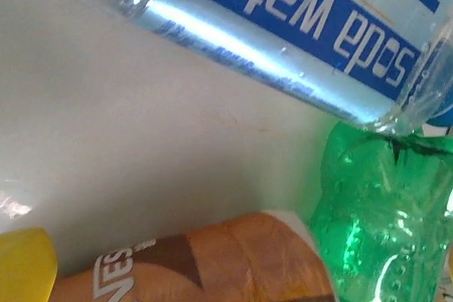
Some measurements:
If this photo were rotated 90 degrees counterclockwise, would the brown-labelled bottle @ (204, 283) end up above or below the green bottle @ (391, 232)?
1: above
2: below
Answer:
2
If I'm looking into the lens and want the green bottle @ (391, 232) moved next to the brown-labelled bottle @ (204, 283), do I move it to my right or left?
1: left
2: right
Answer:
2
